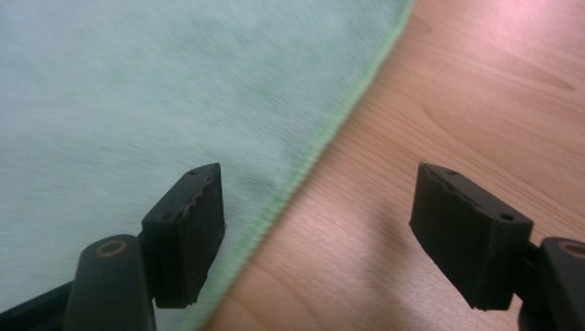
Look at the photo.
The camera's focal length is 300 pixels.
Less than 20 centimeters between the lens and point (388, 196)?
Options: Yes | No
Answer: Yes
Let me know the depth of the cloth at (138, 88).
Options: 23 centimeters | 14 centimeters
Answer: 14 centimeters
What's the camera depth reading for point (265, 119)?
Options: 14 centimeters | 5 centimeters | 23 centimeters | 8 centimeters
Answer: 14 centimeters
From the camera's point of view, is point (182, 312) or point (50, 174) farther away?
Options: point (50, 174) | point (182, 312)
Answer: point (50, 174)
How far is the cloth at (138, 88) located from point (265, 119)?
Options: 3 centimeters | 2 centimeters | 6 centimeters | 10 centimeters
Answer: 6 centimeters
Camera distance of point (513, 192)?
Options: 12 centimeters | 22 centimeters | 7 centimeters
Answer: 12 centimeters
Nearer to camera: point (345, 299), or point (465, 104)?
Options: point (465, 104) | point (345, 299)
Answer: point (345, 299)
